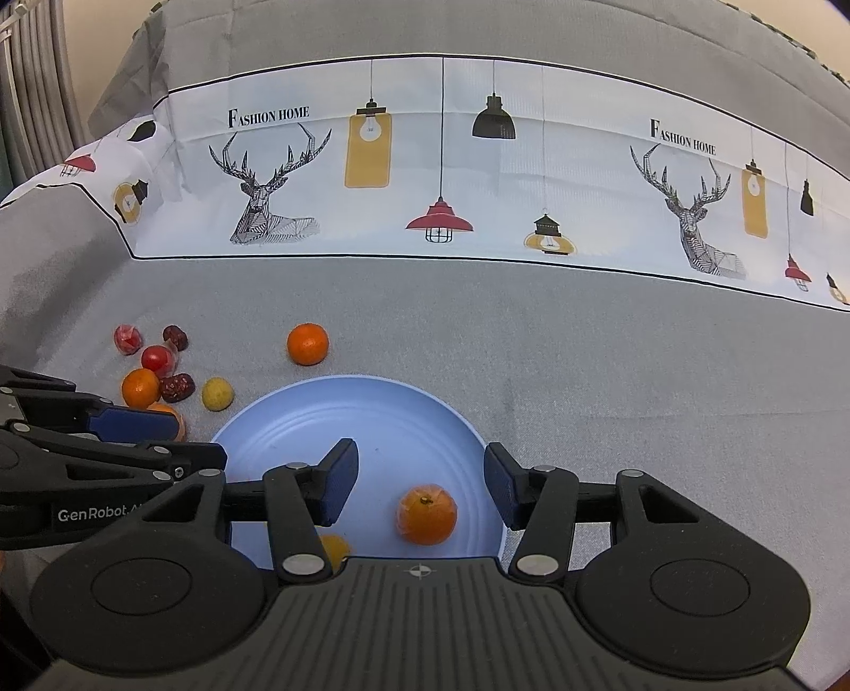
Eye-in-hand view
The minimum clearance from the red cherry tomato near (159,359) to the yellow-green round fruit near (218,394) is 0.055m.
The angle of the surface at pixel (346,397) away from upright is 42 deg.
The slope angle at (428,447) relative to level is 17 deg.
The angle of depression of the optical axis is 45 deg.
